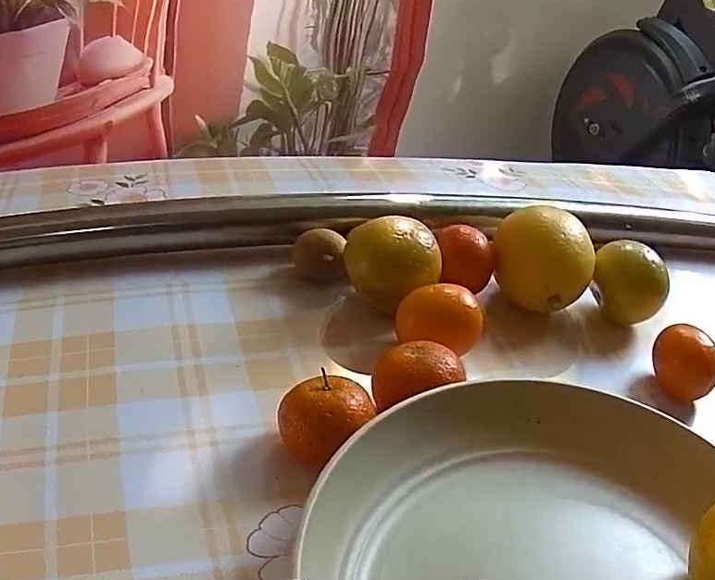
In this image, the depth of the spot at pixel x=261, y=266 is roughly 36cm.
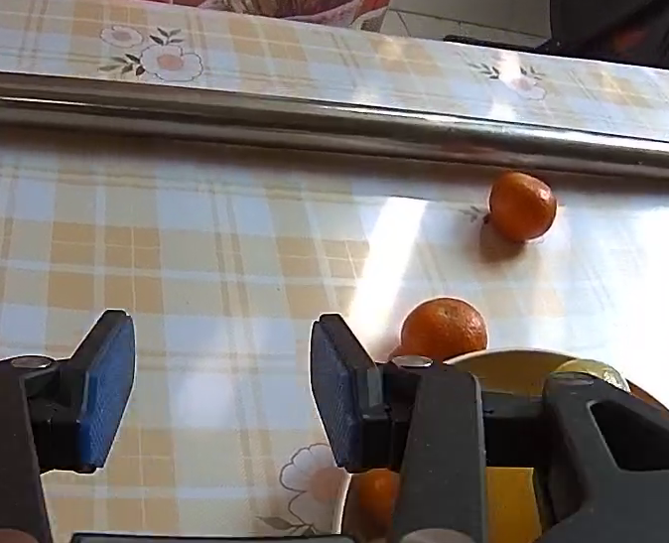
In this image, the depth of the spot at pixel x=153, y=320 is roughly 30cm.
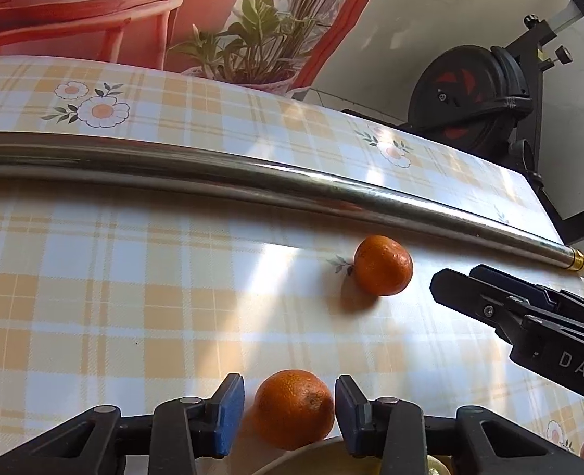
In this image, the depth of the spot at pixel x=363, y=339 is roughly 22cm.
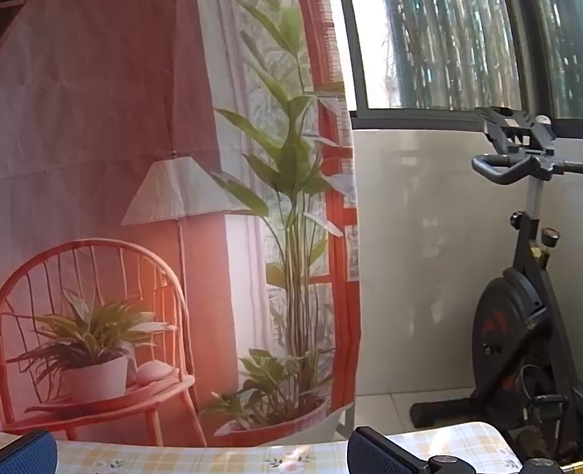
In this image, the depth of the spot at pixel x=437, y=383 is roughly 160cm.
